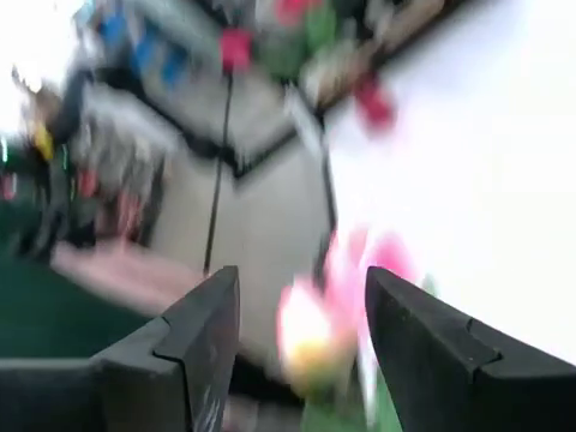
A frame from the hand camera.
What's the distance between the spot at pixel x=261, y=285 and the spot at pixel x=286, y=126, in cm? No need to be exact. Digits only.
138
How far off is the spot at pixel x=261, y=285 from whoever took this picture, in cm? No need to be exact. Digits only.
218
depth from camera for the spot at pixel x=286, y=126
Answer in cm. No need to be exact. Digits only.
95
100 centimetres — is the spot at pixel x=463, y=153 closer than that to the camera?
yes
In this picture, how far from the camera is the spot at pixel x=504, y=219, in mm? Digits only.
464
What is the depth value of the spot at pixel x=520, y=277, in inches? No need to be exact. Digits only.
16
